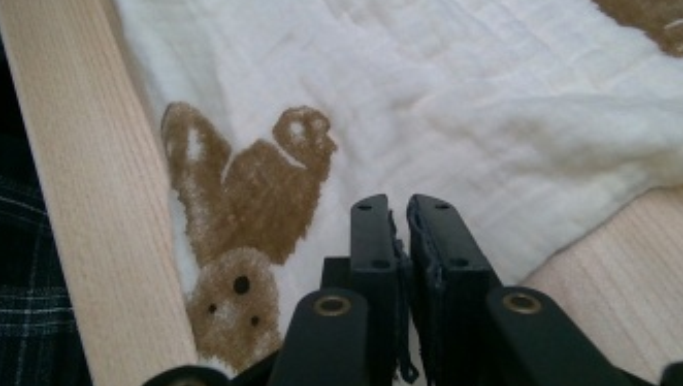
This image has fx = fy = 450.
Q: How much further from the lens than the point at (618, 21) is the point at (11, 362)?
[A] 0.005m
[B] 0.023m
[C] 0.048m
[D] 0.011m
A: [C] 0.048m
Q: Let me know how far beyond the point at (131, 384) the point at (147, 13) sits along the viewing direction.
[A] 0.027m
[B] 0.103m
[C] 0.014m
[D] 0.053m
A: [D] 0.053m
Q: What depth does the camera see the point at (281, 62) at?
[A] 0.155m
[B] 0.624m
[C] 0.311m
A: [A] 0.155m
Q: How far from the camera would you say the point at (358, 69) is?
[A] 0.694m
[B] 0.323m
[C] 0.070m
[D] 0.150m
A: [D] 0.150m
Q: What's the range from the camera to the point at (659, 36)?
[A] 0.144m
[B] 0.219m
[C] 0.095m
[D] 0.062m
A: [A] 0.144m
